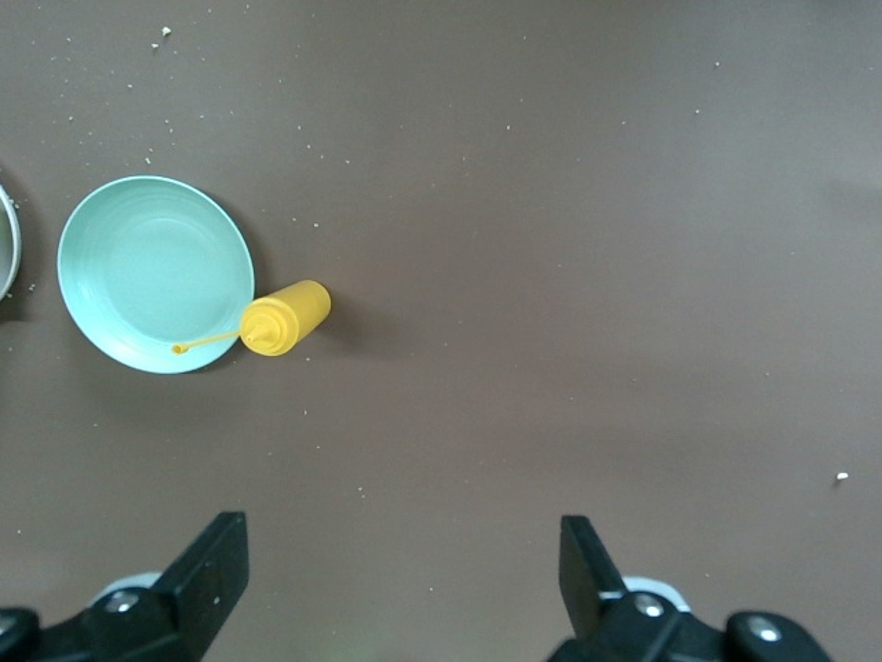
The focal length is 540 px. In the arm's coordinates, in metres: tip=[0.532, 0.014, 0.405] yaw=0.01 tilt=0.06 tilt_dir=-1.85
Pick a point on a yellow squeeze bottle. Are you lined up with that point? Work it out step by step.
Yellow squeeze bottle: at (280, 317)
Where the gripper would land: (437, 323)
Gap right in the picture ~ -0.124 m
Gap up in the picture ~ 0.027 m
Picture right, in the arm's axes = (cos(yaw), sin(yaw)) = (cos(0.01), sin(0.01)) = (1.000, 0.010)
Picture up, in the arm's axes = (-sin(yaw), cos(yaw)) = (-0.010, 1.000)
Move = gap right * picture right + gap up * picture up = -0.124 * (1.000, 0.010) + 0.027 * (-0.010, 1.000) = (-0.124, 0.026) m
Goal = tip + move = (0.532, 0.014) + (-0.124, 0.026) = (0.408, 0.040) m
Length of the move = sqrt((-0.124)**2 + 0.026**2) = 0.127 m
Lined up (within 0.02 m)? 0.127 >= 0.02, so no
